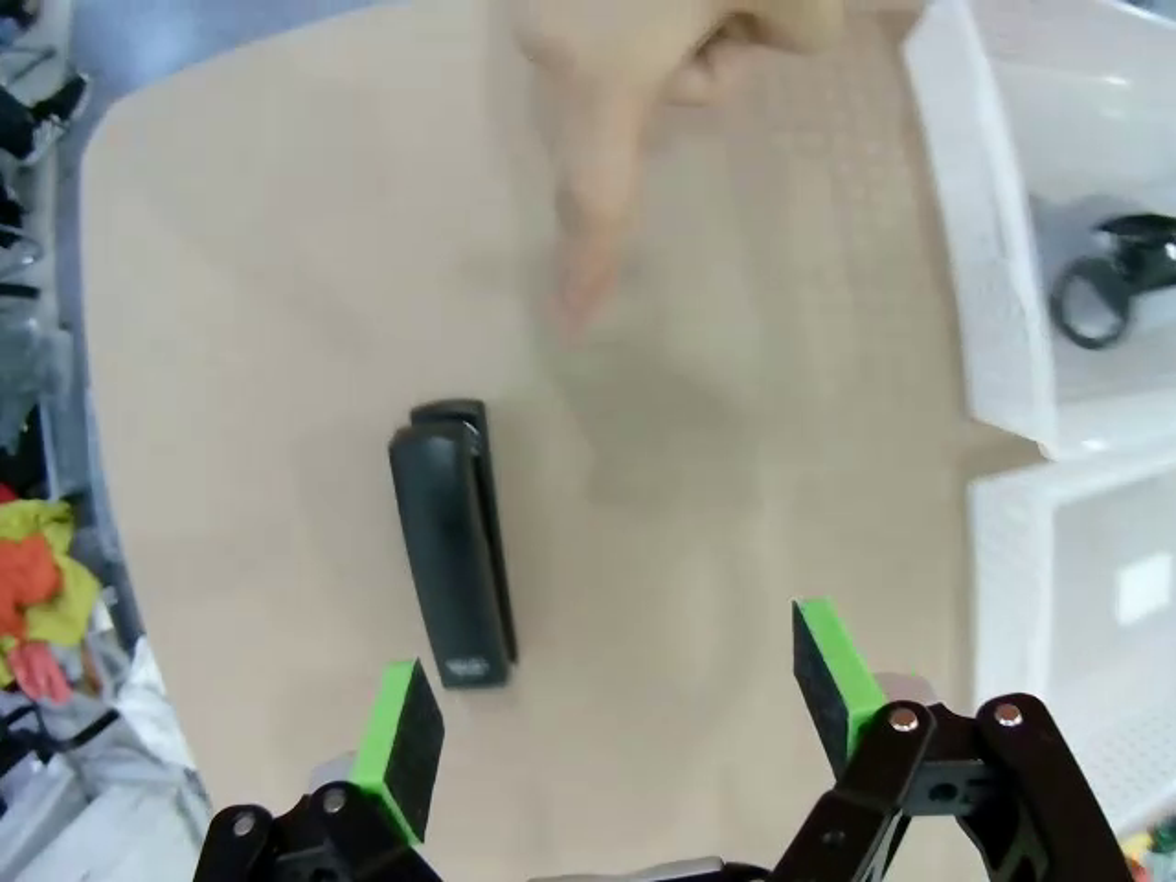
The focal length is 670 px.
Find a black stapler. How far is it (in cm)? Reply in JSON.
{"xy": [443, 463], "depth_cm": 23.3}
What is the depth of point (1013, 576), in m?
0.254
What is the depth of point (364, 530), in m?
0.291
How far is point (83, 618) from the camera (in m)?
1.052
